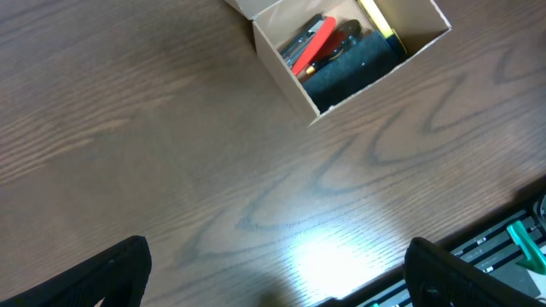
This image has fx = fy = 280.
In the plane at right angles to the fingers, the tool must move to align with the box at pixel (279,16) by 0.005 m right and 0.074 m up.
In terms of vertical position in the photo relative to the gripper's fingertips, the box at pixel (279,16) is further up.
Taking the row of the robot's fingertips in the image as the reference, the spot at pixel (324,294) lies below it.
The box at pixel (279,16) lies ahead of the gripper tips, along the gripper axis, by 0.316 m.
